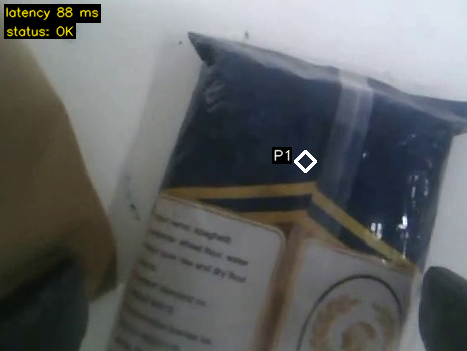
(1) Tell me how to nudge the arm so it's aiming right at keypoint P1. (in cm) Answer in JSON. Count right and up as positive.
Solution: {"right_cm": 1.5, "up_cm": 3.7}
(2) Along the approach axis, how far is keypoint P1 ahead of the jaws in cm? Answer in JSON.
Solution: {"result_cm": 1.0}
